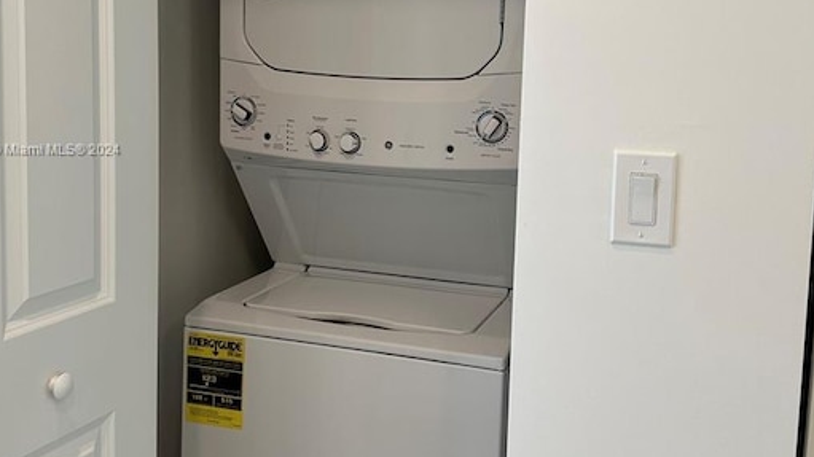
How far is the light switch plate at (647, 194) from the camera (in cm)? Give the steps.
Edges: (643, 153), (644, 247)
Real size ≈ 11.9 cm
Apparent size = √((644 − 643)² + (247 − 153)²) = 94 px
Focal length ≈ 990 px
Distance = focal length × real size / apparent size = 990 × 11.9 / 94 = 125.3 cm
